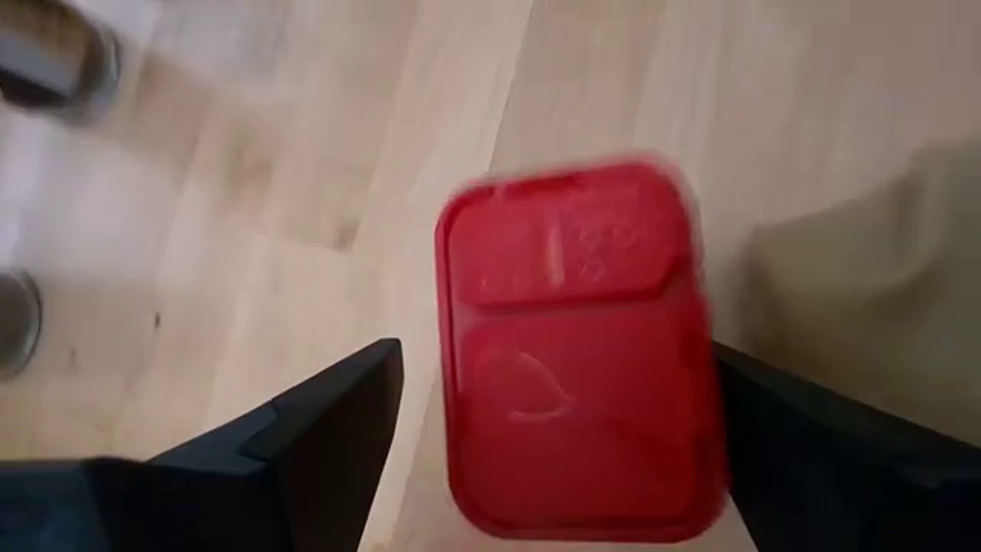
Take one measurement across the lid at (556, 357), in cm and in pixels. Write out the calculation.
Real size ≈ 4.8 cm
Endpoints: (441, 365), (710, 348)
Apparent size = √((710 − 441)² + (365 − 348)²) = 270 px
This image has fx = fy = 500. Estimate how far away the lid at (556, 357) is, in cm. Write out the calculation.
Distance = focal length × real size / apparent size = 500 × 4.8 / 270 = 8.9 cm
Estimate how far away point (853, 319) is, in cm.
10.6
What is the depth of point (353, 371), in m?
0.086
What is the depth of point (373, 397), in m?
0.087
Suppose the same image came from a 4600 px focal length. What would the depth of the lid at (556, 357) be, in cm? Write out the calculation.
Distance = focal length × real size / apparent size = 4600 × 4.8 / 270 = 81.8 cm
